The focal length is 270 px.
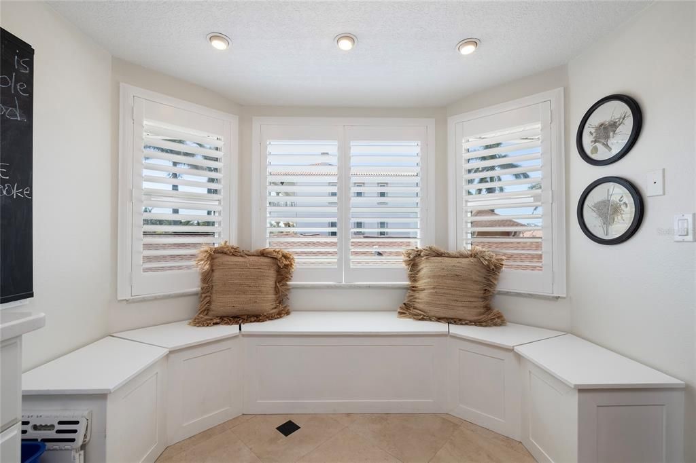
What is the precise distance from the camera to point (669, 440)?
1.27 m

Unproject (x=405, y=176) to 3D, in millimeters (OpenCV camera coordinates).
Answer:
(497, -479, 2359)

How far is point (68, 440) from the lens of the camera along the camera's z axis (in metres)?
1.18

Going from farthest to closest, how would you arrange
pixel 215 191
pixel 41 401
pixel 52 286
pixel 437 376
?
pixel 215 191
pixel 437 376
pixel 52 286
pixel 41 401

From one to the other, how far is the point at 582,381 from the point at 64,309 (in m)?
2.69

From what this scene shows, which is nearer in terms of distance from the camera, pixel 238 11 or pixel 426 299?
pixel 238 11

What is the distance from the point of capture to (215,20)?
1.48 metres

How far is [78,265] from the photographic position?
1.58 metres

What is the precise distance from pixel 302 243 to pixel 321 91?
4.07 feet

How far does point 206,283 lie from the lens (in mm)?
2035

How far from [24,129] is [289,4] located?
4.59 feet

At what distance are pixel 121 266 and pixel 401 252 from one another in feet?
6.65

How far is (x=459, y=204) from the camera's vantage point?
2285mm

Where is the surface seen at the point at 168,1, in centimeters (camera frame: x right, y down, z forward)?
(-90, -116, 137)

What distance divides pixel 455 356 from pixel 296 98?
2.30m

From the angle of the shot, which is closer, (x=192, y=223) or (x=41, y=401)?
(x=41, y=401)

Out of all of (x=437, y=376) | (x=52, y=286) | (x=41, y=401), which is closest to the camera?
(x=41, y=401)

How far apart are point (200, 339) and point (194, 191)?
3.63ft

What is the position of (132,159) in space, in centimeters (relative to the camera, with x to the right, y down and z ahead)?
(-147, -49, 186)

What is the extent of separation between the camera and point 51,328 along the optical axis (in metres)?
1.45

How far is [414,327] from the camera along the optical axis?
1.91 m

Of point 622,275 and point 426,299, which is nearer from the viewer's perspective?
point 622,275

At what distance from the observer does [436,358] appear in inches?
73.0
